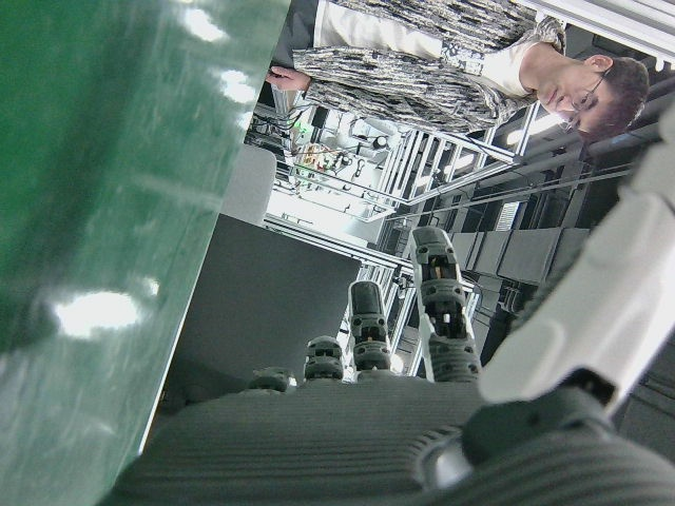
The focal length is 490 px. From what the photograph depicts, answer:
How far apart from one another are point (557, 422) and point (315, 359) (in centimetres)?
15.6

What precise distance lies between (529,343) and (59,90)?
91 millimetres

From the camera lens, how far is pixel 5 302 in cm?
9.6

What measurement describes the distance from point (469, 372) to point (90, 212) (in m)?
0.126

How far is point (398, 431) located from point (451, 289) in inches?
4.61

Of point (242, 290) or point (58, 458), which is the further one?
point (242, 290)

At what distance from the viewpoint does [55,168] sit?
3.77 inches

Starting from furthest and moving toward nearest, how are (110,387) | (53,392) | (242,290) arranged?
(242,290) → (110,387) → (53,392)

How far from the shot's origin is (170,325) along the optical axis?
10.46 inches

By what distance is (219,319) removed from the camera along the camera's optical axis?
2.268 ft

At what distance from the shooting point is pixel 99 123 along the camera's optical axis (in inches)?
4.21

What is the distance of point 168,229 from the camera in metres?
0.192

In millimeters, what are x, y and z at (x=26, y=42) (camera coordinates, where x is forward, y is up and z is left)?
(75, 33, 48)

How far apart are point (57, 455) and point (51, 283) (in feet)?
0.259

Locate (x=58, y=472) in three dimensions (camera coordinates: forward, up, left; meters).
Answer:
(0.164, -0.073, 0.094)

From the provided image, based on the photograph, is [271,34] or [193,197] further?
[271,34]

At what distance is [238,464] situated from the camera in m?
0.076

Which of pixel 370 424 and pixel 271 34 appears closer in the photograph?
pixel 370 424

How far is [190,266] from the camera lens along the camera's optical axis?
0.846 feet

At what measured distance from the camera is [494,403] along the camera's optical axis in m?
0.074

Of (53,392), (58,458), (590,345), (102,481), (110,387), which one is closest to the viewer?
(590,345)

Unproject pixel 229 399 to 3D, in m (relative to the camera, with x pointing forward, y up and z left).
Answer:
(0.095, -0.028, 0.021)

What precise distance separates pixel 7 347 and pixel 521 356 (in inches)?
4.03
